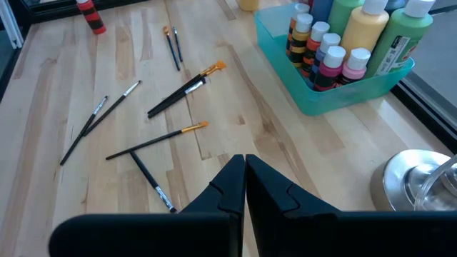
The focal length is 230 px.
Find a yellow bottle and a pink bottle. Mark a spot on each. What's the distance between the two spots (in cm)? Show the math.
Yellow bottle: at (368, 18), depth ≈ 31.6 cm
Pink bottle: at (354, 66), depth ≈ 33.3 cm
Offset in the image plane ≈ 6.4 cm
Depth offset = 33.3 - 31.6 = 1.7 cm
Straight-line distance = sqrt(offset in the image plane^2 + depth offset^2) = sqrt(6.4^2 + 1.7^2) = 6.6 cm
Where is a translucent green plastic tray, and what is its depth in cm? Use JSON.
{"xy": [316, 103], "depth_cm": 36.2}
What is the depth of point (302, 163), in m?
0.345
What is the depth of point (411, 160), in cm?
29.9
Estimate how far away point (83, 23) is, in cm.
62.4
